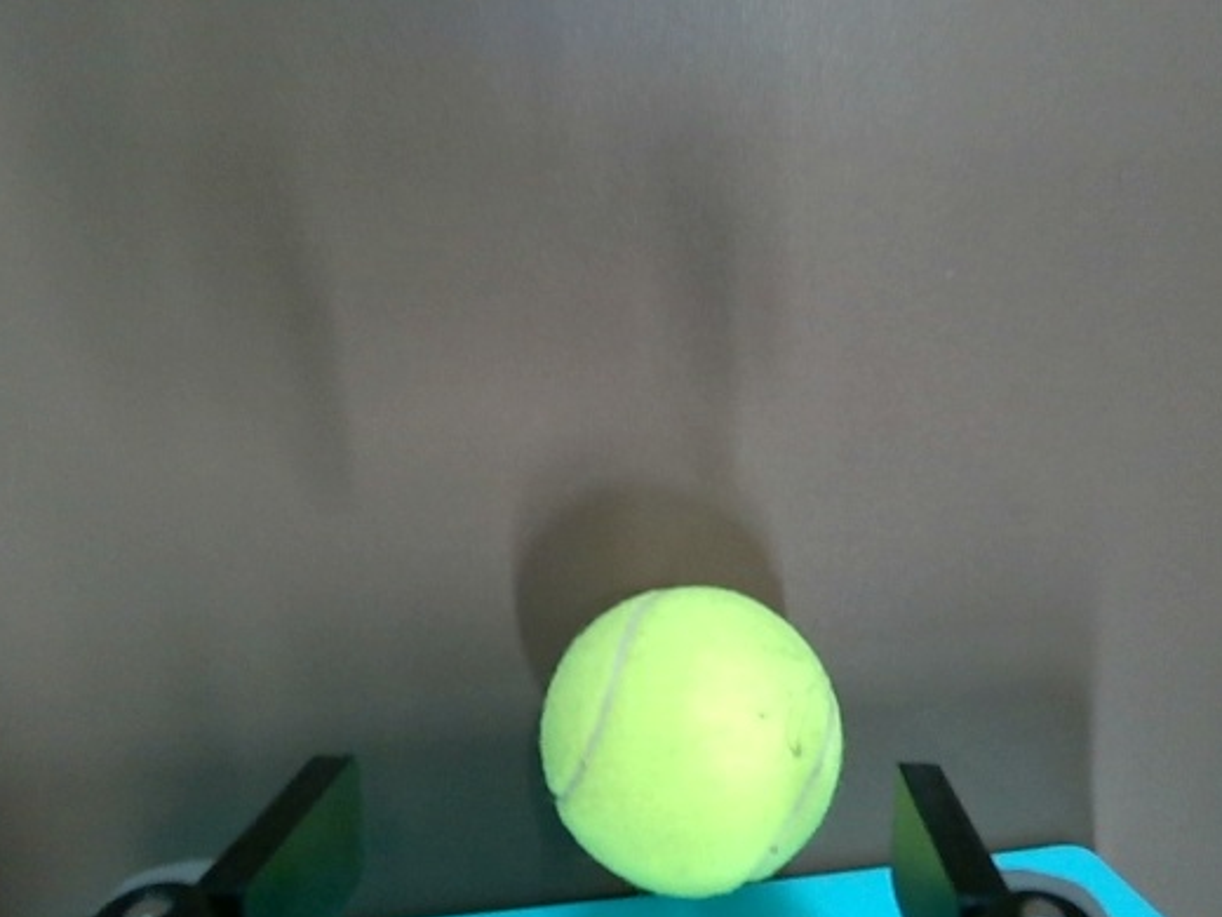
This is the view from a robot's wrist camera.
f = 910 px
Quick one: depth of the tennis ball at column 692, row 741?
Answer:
7.1 inches.
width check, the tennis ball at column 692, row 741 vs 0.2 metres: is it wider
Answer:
Nope.
